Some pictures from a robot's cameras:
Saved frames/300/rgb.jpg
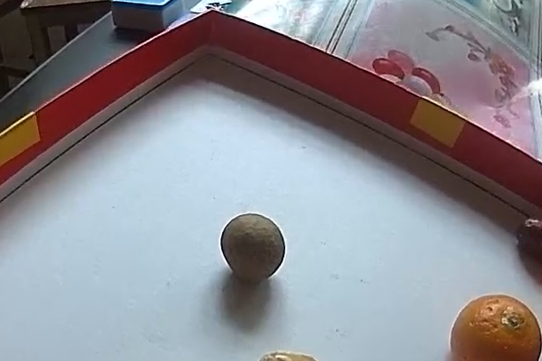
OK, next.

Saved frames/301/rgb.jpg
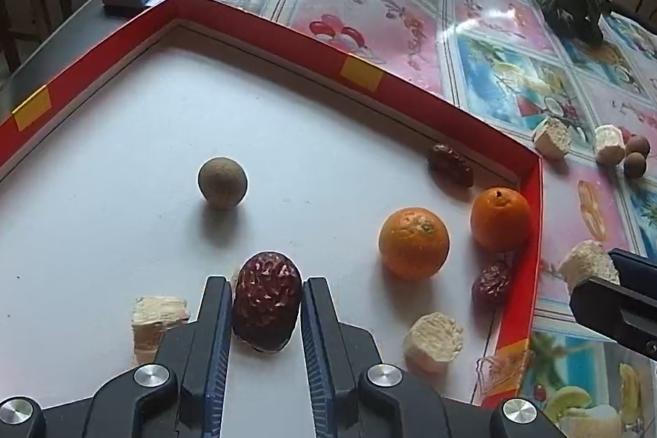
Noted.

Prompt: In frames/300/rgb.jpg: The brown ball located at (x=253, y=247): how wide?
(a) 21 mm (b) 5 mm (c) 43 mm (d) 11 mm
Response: (a) 21 mm

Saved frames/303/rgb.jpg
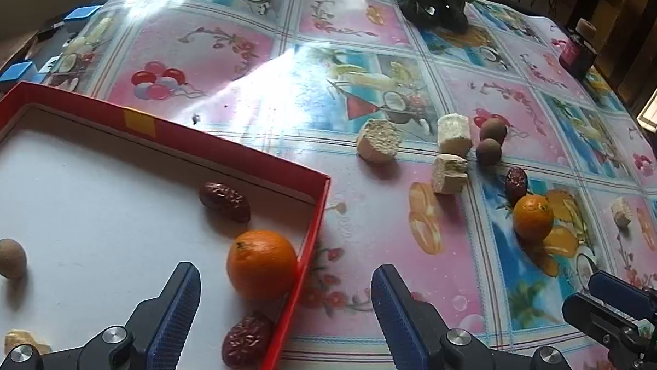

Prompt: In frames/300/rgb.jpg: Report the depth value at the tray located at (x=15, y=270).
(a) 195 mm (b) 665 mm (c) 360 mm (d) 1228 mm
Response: (a) 195 mm

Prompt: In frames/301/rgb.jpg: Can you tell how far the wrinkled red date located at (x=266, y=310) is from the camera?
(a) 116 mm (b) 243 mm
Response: (a) 116 mm

